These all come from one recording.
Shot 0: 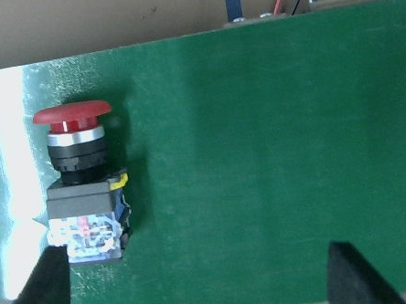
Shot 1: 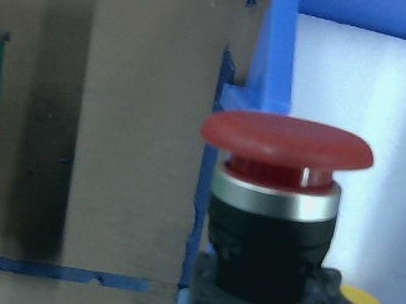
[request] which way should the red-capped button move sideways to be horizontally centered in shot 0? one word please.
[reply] right
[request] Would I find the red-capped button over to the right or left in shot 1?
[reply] right
